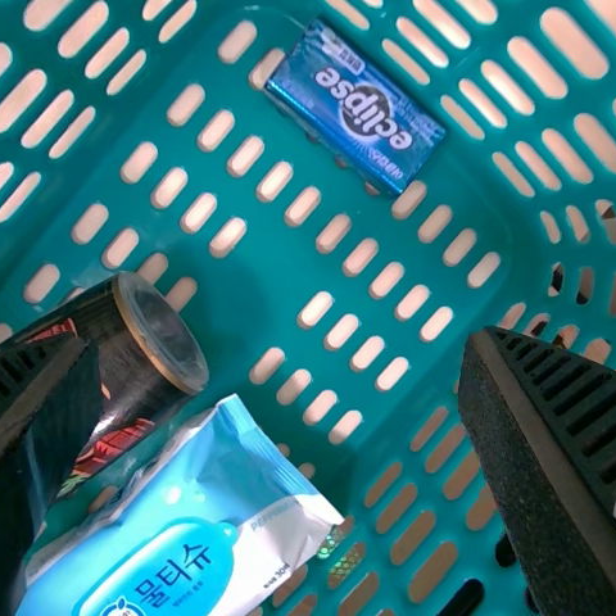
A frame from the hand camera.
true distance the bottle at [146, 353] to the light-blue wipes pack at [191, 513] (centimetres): 7
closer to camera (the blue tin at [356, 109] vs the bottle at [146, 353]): bottle
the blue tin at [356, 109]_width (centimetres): 4
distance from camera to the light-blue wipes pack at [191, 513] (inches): 8
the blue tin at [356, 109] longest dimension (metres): 0.08
